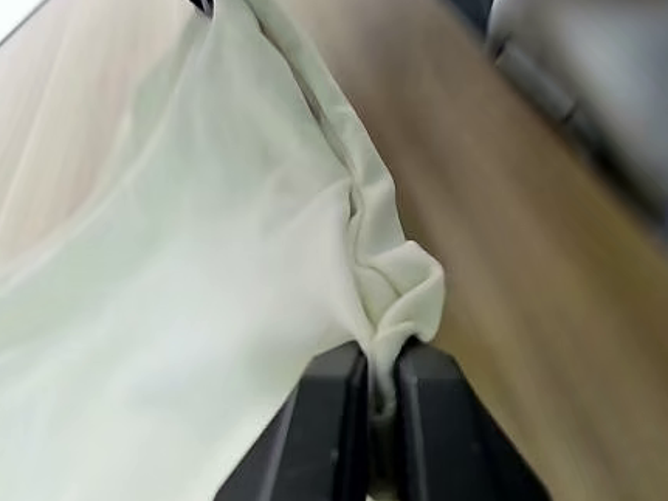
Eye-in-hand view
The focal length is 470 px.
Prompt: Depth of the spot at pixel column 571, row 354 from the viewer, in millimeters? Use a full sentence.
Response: In this image, the depth of the spot at pixel column 571, row 354 is roughly 119 mm.

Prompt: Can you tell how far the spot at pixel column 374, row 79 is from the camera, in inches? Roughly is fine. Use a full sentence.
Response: From the viewpoint of this photo, the spot at pixel column 374, row 79 is 9 in away.

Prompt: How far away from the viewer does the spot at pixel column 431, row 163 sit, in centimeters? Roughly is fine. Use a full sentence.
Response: In camera coordinates, the spot at pixel column 431, row 163 has a depth of 18 cm.

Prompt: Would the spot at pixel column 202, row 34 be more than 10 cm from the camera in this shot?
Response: yep

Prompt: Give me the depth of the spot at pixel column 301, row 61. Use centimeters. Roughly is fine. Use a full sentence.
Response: The spot at pixel column 301, row 61 has a depth from the camera of 18 cm.

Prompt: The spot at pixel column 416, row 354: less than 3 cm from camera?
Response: nope

